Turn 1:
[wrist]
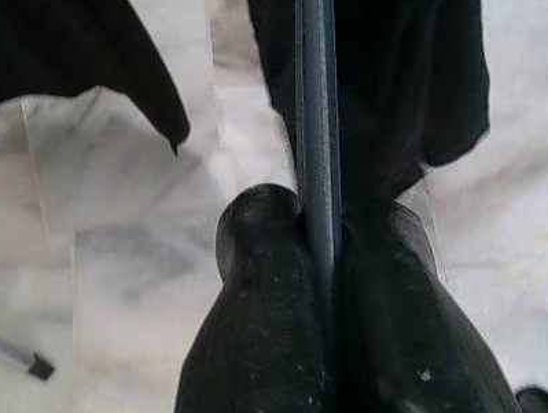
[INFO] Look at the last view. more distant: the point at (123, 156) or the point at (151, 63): point at (123, 156)
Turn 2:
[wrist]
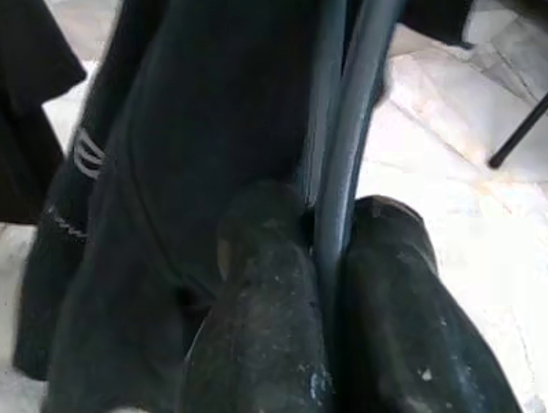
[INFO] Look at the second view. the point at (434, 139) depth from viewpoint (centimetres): 113.7
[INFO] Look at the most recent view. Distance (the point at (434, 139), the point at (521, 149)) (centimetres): 18.7
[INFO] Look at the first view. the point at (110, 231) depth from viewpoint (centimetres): 86.6
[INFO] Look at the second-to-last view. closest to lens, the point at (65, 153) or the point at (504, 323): point at (504, 323)
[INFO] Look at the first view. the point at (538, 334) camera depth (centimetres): 76.7
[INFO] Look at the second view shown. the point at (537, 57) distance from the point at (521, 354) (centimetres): 77.1
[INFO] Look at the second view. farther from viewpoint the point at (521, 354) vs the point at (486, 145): point at (486, 145)
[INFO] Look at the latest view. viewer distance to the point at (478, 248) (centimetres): 100.4
